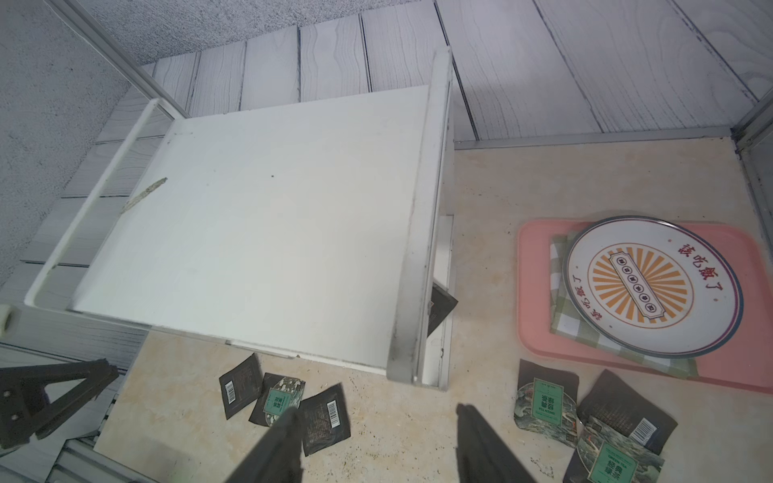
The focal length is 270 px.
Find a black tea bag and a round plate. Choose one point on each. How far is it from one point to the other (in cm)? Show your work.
Black tea bag: at (323, 409), depth ≈ 45.5 cm
Round plate: at (653, 285), depth ≈ 38.8 cm
Gap in the image plane ≈ 52.7 cm
Depth gap = 45.5 - 38.8 = 6.7 cm
Total distance = √(gap in the image plane² + depth gap²) = √(52.7² + 6.7²) = 53.1 cm
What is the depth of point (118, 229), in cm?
24.0
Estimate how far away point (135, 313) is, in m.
0.195
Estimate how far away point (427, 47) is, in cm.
46.4
